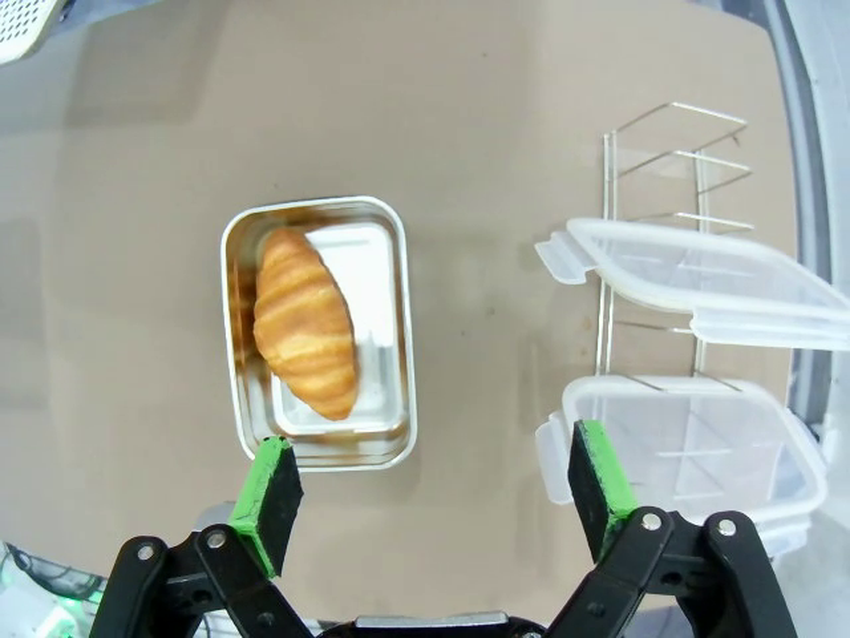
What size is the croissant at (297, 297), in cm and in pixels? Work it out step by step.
Real size: about 13.4 cm
Opposite edges: (288, 229), (314, 409)
Size in the image = sqrt((314 - 288)^2 + (409 - 229)^2) = 182 px
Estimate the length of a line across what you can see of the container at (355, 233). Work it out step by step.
Real size: about 13.4 cm
Opposite edges: (225, 341), (411, 329)
Size in the image = sqrt((411 - 225)^2 + (341 - 329)^2) = 186 px
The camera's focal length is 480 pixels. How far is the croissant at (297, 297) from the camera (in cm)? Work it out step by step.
Depth = focal length * real size / size in the image = 480 * 13.4 / 182 = 35.3 cm
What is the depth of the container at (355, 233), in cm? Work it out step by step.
Depth = focal length * real size / size in the image = 480 * 13.4 / 186 = 34.6 cm
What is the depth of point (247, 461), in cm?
38.2
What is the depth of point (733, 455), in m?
0.278
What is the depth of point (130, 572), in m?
0.076
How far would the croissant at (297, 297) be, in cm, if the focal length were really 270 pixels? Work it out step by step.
Depth = focal length * real size / size in the image = 270 * 13.4 / 182 = 19.9 cm
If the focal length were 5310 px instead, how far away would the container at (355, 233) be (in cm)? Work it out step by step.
Depth = focal length * real size / size in the image = 5310 * 13.4 / 186 = 382.5 cm
